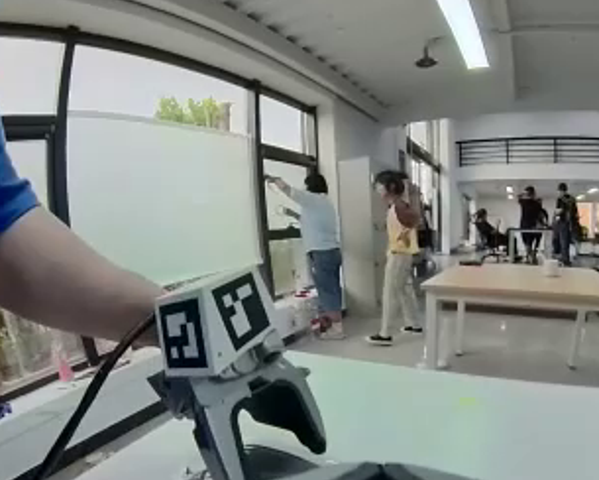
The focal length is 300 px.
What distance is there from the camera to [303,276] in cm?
347.6

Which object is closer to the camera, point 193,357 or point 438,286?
point 193,357

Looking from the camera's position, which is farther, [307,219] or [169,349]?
[307,219]

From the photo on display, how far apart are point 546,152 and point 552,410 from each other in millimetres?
5186

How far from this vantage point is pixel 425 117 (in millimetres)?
4032

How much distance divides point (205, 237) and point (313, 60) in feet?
7.085

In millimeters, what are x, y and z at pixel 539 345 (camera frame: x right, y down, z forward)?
(2115, 855, 1942)

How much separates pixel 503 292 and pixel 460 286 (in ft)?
0.671

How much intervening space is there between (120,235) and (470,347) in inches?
115.85

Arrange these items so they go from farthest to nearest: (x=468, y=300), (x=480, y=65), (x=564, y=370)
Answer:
(x=480, y=65) → (x=564, y=370) → (x=468, y=300)

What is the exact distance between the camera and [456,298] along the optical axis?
1204 mm

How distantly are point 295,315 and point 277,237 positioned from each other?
2.852ft

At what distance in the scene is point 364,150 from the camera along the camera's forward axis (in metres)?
4.123

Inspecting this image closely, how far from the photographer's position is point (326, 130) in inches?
145.86

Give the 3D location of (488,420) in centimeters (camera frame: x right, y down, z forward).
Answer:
(24.5, 23.5, 28.8)

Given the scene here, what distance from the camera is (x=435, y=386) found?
0.400 metres

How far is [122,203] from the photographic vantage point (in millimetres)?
2179

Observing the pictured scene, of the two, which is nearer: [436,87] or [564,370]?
[564,370]

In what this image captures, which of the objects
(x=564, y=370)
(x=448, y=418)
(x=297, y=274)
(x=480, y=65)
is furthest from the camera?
(x=297, y=274)

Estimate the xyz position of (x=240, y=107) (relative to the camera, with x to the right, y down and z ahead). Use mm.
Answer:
(-616, -1329, 3067)

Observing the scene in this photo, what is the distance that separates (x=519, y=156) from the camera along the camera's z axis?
4.014 metres

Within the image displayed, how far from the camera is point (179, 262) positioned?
250.0 cm

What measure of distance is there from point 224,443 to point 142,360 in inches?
80.74
